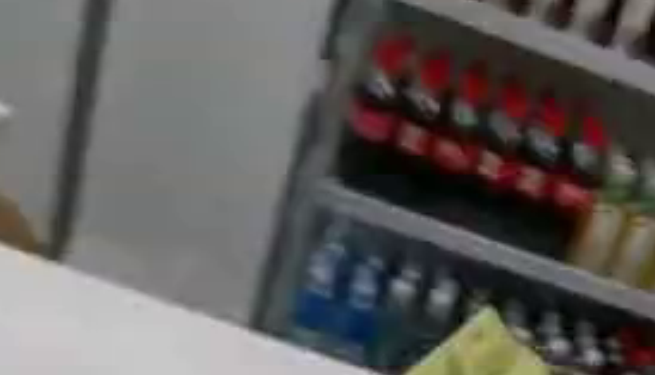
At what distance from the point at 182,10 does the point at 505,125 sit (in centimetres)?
94.4

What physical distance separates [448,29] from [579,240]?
50.5cm

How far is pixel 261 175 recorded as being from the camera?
198.7 cm

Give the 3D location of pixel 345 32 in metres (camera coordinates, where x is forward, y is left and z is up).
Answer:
(1.237, -0.033, 0.231)

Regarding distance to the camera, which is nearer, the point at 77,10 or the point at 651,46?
the point at 651,46

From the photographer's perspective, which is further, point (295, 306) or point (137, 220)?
point (137, 220)

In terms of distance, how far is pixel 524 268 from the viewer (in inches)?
51.52

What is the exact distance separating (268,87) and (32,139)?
609 millimetres

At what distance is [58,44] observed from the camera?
204.6 cm

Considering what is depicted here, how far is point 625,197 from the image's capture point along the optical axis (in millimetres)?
1286

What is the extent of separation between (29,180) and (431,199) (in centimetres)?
117.4

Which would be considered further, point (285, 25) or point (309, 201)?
point (285, 25)

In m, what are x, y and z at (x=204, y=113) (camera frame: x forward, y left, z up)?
(1.994, 0.278, 0.169)

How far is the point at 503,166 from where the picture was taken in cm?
130.0

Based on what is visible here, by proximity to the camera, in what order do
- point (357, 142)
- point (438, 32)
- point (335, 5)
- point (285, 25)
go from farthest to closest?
point (285, 25) > point (438, 32) > point (357, 142) > point (335, 5)

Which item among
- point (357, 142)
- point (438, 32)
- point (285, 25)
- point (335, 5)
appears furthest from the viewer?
point (285, 25)

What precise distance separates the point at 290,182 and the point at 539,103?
18.34 inches

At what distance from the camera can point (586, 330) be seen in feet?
4.70

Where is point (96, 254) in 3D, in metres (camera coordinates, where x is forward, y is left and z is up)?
(2.141, 0.571, -0.178)

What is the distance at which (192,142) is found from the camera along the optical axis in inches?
79.35

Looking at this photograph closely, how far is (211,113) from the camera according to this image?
1.99 meters

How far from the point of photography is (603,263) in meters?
1.30

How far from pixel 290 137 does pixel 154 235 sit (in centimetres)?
44.5
